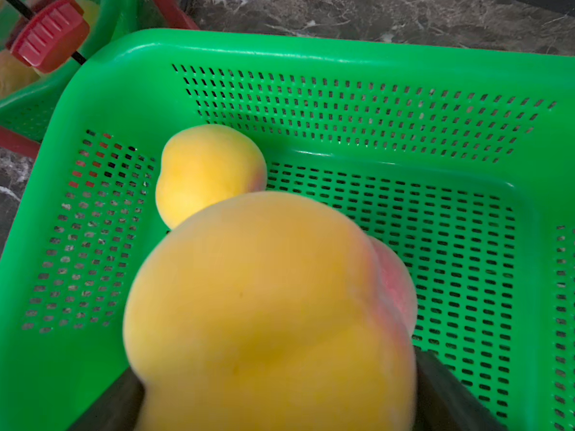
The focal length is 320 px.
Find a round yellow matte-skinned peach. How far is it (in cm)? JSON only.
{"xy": [271, 355], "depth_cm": 6.7}
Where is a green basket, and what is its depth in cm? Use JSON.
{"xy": [544, 182], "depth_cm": 22.6}
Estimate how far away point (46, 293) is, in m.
0.212
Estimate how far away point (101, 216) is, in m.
0.245
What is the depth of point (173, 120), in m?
0.277
